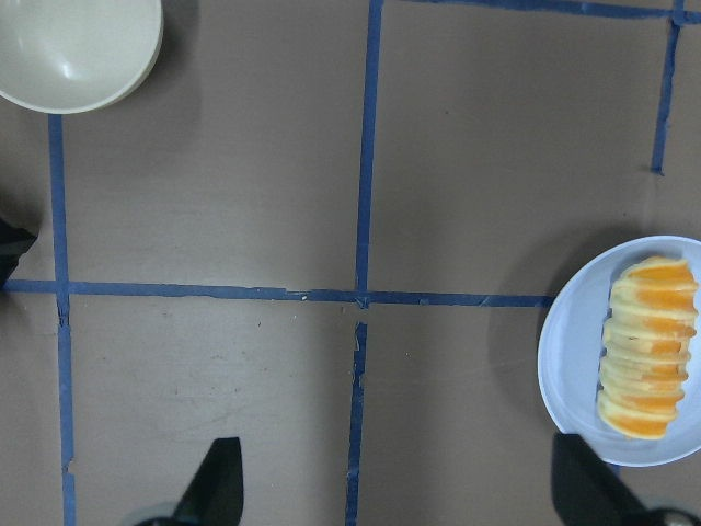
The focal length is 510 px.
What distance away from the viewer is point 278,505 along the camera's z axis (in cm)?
44.6

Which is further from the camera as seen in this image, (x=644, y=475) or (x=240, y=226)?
(x=644, y=475)

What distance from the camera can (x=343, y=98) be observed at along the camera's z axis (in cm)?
40.0

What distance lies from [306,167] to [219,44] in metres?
0.11

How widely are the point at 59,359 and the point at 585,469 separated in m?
0.41

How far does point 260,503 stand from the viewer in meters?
0.44

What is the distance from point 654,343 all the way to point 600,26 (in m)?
0.26

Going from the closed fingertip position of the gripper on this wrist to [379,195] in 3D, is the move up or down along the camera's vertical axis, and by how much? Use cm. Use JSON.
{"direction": "up", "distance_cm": 11.4}

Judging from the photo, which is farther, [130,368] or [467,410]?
[467,410]

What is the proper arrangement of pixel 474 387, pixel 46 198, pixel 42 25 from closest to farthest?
pixel 42 25
pixel 46 198
pixel 474 387

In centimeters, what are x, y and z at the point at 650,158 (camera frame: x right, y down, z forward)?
(24.9, -8.9, 42.5)

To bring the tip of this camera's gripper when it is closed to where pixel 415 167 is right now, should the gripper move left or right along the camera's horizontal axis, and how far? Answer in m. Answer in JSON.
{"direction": "right", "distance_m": 0.038}

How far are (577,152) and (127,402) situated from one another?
0.43 meters

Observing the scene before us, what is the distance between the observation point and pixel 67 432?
423mm

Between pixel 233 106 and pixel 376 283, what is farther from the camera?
pixel 376 283

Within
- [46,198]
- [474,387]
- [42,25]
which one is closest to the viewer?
[42,25]

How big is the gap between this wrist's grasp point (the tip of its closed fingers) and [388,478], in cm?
31.8

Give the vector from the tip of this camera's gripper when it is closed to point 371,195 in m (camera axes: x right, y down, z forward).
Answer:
(0.002, -0.114, 0.252)

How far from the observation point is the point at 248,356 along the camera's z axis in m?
0.42

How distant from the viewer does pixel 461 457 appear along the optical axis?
45.2 cm

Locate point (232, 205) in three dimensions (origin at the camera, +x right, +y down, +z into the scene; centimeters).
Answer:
(-9.6, -4.8, 40.6)

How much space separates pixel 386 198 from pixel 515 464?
266mm

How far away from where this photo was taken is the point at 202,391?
426 millimetres

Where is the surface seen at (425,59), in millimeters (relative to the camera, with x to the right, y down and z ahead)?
(57, -162, 400)

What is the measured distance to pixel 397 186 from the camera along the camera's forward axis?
41.3cm

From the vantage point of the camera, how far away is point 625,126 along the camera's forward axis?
16.50 inches

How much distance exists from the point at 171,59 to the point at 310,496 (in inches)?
14.92
